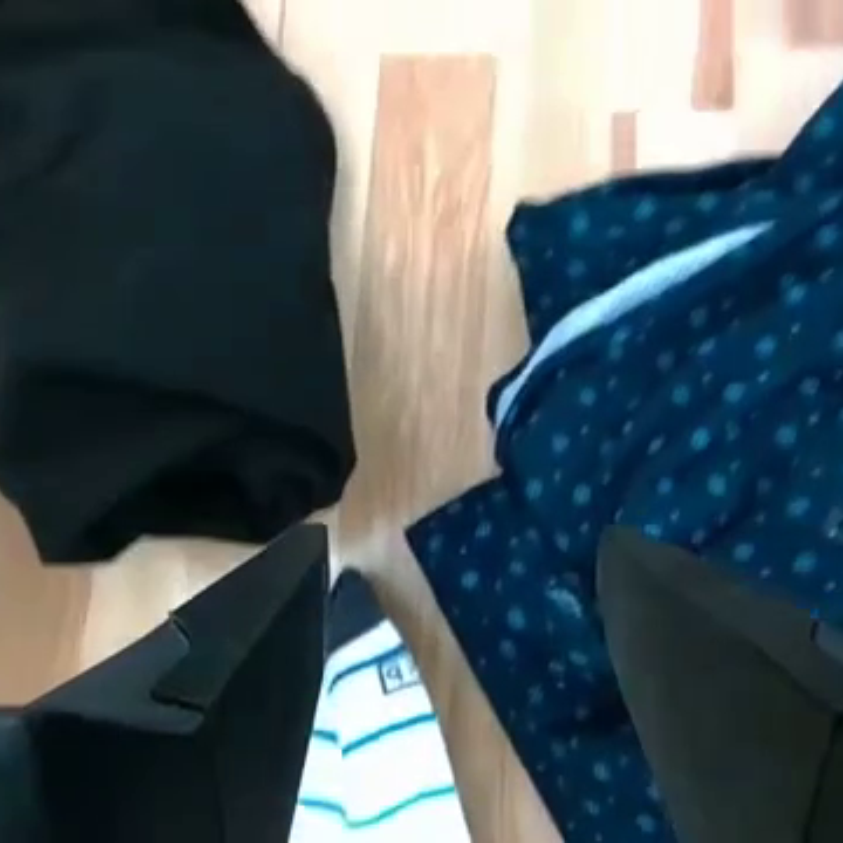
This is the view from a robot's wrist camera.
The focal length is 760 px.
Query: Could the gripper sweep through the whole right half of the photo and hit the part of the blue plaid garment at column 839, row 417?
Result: yes
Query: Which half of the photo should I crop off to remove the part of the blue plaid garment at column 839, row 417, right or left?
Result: right
